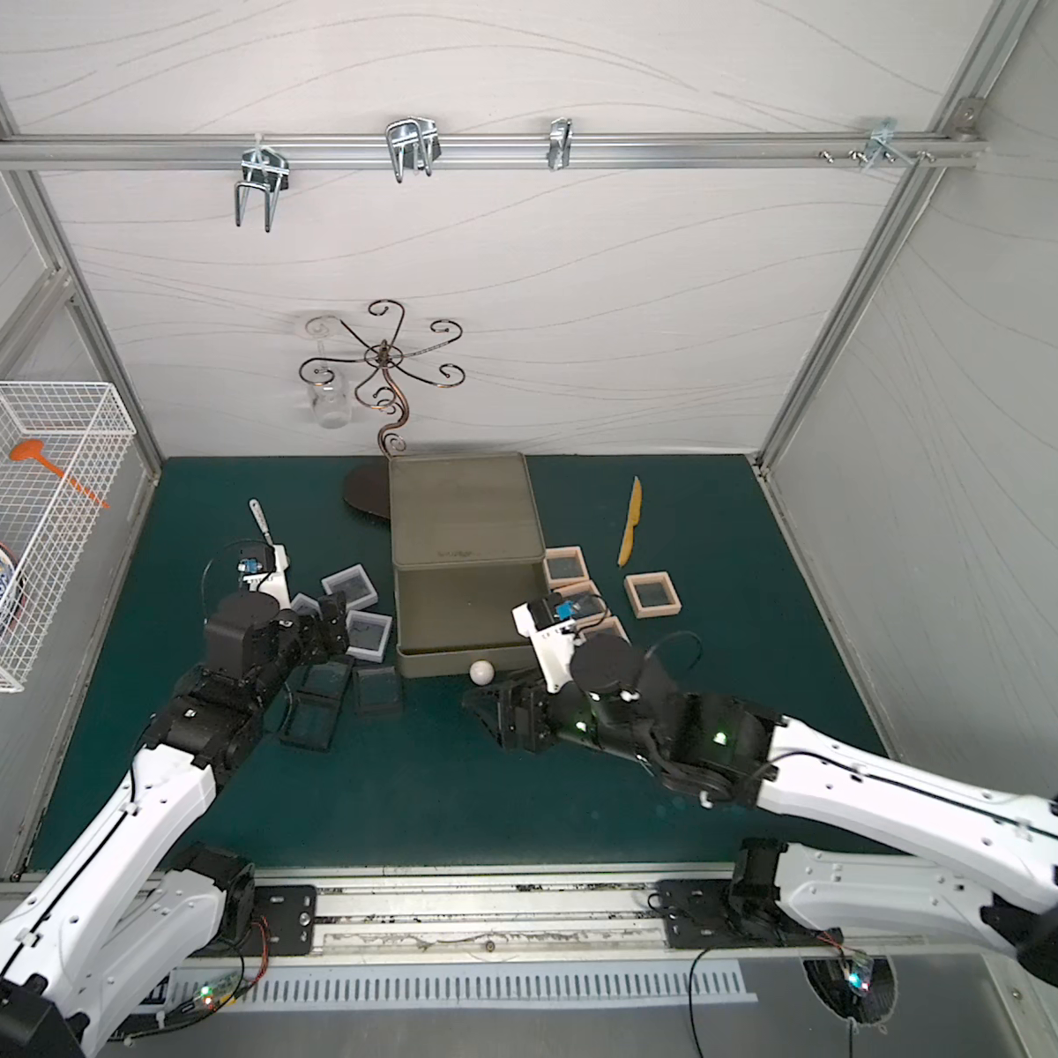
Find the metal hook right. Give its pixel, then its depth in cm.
(882, 143), 77.9 cm
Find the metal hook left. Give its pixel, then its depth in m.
(269, 169), 0.801 m
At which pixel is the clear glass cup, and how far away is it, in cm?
(331, 412), 105.5 cm
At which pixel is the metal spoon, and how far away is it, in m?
(256, 506), 1.160 m
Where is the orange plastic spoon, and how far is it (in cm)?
(30, 450), 80.5 cm
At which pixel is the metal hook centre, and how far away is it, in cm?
(412, 141), 78.1 cm
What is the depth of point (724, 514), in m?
1.17
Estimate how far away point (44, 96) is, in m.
0.80
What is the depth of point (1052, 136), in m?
0.71
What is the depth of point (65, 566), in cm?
67.6
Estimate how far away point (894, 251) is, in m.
0.93
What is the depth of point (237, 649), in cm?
58.1
